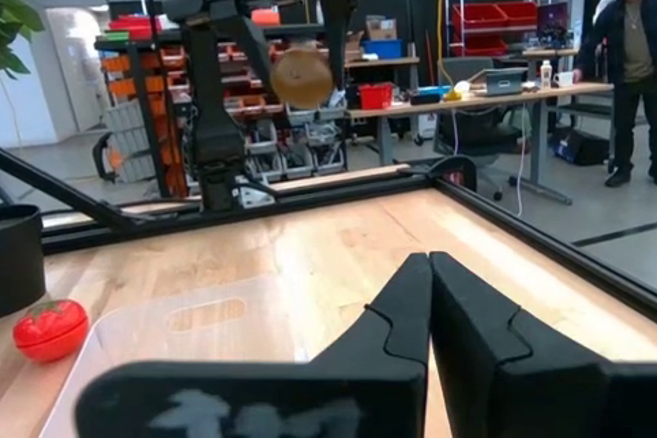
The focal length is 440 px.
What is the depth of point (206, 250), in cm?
60.1
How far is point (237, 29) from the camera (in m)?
0.366
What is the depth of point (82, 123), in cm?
467.2
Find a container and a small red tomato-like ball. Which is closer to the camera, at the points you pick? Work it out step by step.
Container: pixel (222, 322), depth ≈ 43.7 cm
Small red tomato-like ball: pixel (49, 333), depth ≈ 37.9 cm
Depths: 37.9 < 43.7
Closer: small red tomato-like ball
